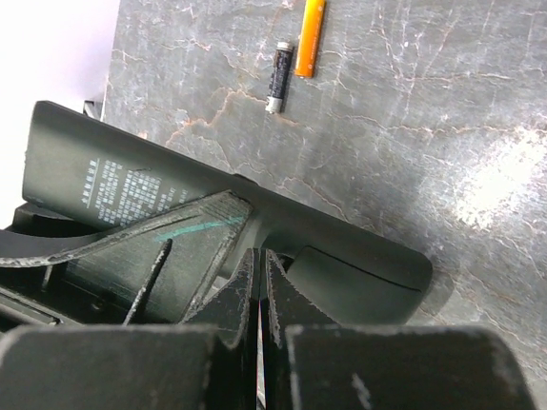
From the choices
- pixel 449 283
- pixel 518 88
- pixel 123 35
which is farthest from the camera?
pixel 123 35

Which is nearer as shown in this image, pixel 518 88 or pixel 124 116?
pixel 518 88

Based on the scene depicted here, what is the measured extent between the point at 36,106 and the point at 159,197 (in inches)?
2.36

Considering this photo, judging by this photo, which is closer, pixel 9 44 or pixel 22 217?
pixel 22 217

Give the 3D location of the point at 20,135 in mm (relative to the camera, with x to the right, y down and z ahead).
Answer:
(-374, -103, 537)

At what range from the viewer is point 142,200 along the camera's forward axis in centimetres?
15.2

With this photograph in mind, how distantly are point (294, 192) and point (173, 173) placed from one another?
0.336 ft

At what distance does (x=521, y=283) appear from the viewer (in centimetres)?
14.5

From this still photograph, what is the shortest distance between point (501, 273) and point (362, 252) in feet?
0.182

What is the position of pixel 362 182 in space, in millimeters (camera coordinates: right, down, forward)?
(47, -12, 198)

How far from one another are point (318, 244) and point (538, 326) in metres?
0.088

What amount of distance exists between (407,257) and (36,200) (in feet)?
0.531

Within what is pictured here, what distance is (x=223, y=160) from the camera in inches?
11.55

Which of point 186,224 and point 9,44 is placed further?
point 9,44

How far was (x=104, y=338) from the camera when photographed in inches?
1.30

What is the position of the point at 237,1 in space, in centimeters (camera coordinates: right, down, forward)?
(-2.6, -14.9, 27.2)

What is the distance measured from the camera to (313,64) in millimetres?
215

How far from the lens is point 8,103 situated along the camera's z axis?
1.645 feet

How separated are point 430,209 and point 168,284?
12.1 cm

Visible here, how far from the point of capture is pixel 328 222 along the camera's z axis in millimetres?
159

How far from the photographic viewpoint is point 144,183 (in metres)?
0.149

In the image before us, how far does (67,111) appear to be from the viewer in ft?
0.486

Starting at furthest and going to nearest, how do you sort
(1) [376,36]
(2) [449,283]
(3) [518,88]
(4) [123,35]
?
(4) [123,35] > (1) [376,36] > (2) [449,283] > (3) [518,88]
